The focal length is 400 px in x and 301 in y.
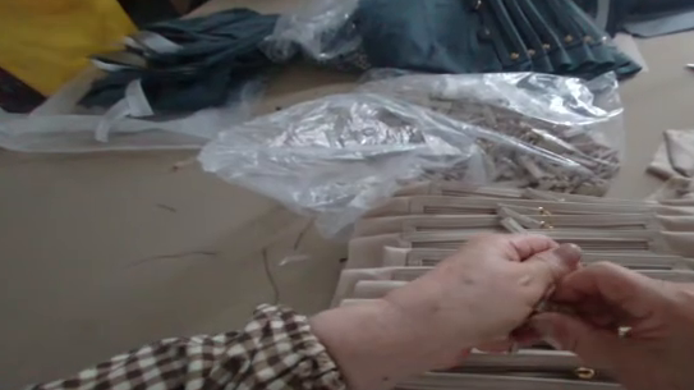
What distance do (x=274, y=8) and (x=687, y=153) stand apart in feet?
2.770

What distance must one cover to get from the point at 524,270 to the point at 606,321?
0.075 meters

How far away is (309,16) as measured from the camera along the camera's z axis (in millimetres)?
599

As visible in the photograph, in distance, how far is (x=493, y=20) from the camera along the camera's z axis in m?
0.555

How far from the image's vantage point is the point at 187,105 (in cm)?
64.5

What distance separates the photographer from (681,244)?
263 millimetres

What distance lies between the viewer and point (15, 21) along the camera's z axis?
2.738ft

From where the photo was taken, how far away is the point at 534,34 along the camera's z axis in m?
0.510

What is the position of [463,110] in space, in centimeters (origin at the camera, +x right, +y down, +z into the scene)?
(13.5, -12.8, 44.8)

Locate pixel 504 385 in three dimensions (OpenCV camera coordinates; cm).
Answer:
(9.9, 16.2, 23.1)

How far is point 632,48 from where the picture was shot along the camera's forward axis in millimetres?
533

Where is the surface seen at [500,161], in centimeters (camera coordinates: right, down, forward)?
(16.2, -4.6, 39.9)

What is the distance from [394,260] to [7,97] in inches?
35.61

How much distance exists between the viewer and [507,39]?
20.56 inches

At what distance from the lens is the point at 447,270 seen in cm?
18.8
